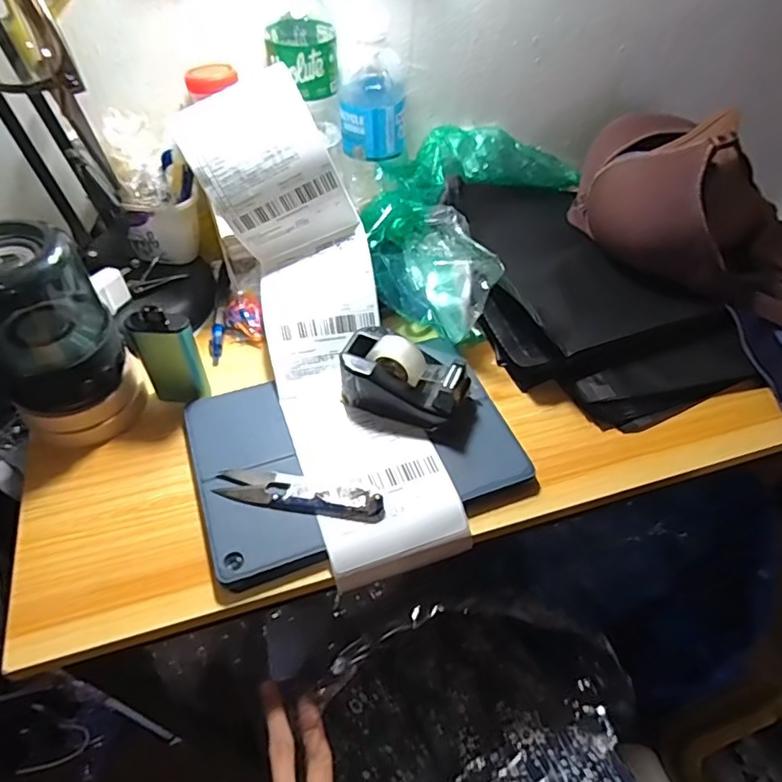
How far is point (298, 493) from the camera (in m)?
0.388
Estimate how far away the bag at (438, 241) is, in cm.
55.5
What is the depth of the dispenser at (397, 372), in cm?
44.1
